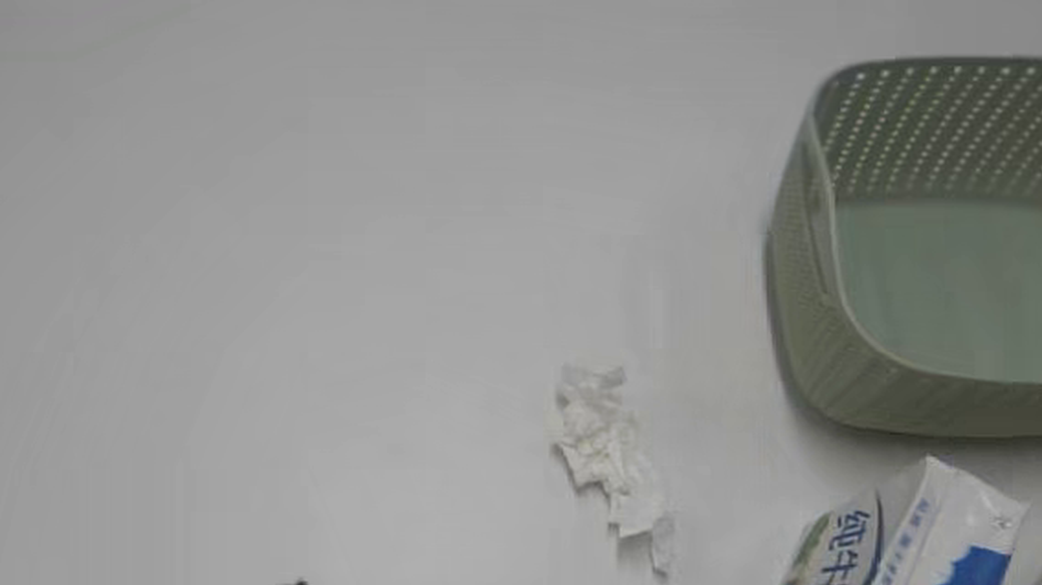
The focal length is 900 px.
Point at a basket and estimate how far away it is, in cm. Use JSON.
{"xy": [949, 248], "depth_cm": 45.9}
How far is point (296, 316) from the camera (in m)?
0.417
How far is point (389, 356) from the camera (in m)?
0.414
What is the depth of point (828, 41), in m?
0.507
